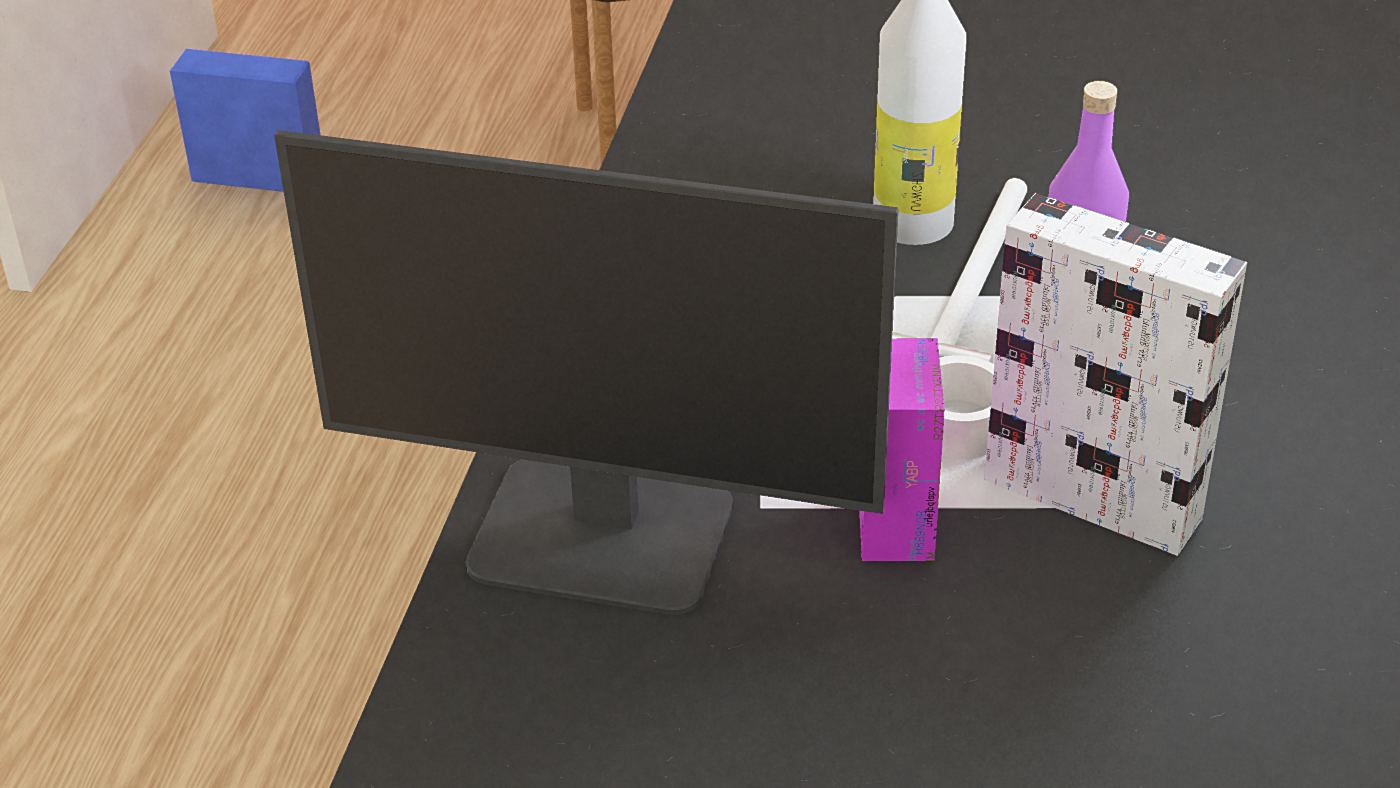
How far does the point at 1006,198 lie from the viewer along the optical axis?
2399 mm

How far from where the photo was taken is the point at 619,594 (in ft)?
6.47

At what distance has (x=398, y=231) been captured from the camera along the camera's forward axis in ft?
6.11

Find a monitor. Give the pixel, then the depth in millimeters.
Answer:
[597,349], 1892 millimeters

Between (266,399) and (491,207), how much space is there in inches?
60.75

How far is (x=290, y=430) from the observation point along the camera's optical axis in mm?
3227

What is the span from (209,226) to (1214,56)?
1720mm

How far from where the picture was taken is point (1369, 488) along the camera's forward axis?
2.07 m

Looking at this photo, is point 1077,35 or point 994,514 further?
point 1077,35

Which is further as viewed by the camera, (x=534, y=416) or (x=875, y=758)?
(x=534, y=416)

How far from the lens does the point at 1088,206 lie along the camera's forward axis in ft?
6.87

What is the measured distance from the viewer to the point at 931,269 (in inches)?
92.43

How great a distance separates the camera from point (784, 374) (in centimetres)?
185.9

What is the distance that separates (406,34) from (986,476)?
2276mm

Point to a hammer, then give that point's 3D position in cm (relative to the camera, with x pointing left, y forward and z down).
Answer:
[976,275], at (-28.7, 229.6, -12.3)

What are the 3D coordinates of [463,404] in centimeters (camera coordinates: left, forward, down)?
(21.1, 197.1, 0.9)

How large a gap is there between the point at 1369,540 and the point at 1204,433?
0.22 meters

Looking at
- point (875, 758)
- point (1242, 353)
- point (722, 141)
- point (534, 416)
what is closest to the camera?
point (875, 758)

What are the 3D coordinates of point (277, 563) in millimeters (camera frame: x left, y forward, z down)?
(575, 3014, 231)
